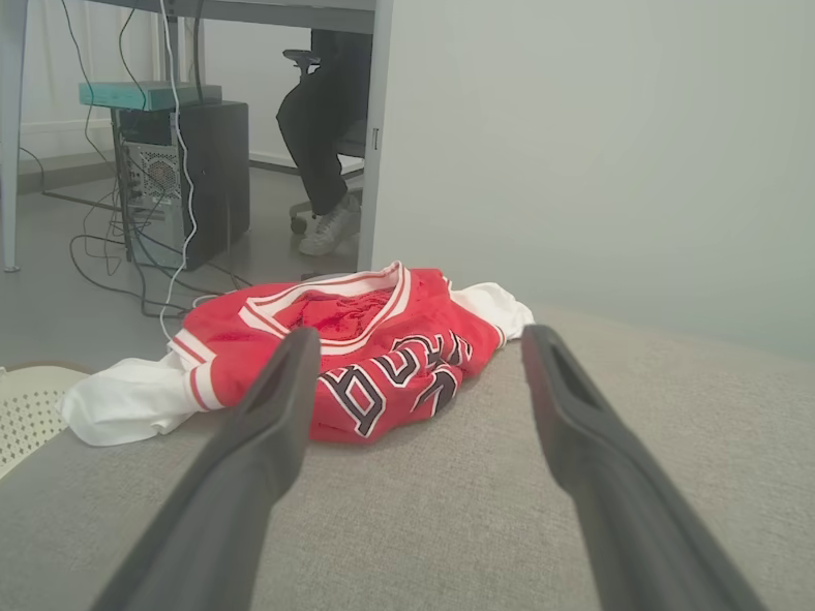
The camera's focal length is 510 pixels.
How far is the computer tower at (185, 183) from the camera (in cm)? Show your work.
Real size ≈ 45.3 cm
Edge pixels: (180, 112), (191, 268)
Size in the image = √((191 - 180)² + (268 - 112)²) = 156 px
Depth = focal length × real size / size in the image = 510 × 45.3 / 156 = 148.1 cm
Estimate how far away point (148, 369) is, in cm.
34.2
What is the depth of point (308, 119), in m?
1.808
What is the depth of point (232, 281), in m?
1.547
